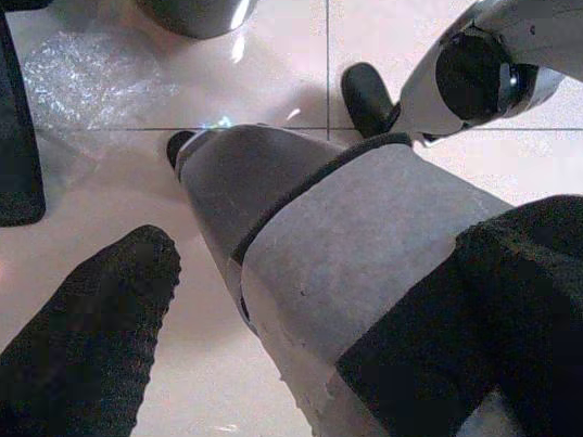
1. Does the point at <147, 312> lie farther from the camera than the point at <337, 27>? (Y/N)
N.
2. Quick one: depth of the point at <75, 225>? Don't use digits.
Twenty-three inches.
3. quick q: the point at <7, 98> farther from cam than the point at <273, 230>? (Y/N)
Y.
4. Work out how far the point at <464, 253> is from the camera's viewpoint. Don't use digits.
Four inches.
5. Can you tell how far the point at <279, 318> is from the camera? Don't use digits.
Five inches.
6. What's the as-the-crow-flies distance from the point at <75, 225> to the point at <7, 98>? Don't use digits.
Seven inches.
